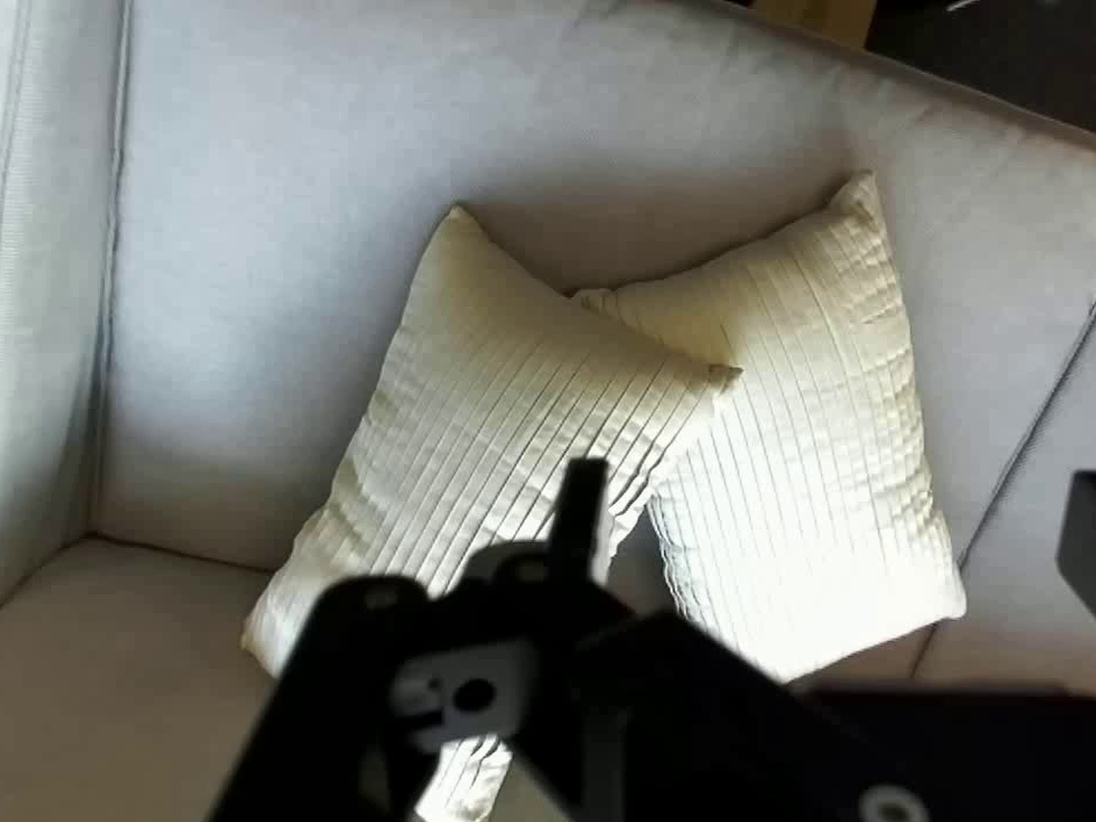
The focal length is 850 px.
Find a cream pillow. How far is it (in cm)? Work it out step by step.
Location: (797, 518)
Edge pixels: (730, 252), (858, 651)
Apparent span = sqrt((858 - 730)^2 + (651 - 252)^2) = 419 px
True span: about 37.1 cm
Depth = focal length * true span / apparent span = 850 * 37.1 / 419 = 75.3 cm
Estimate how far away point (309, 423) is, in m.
0.769
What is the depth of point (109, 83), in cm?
65.5
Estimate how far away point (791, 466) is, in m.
0.682
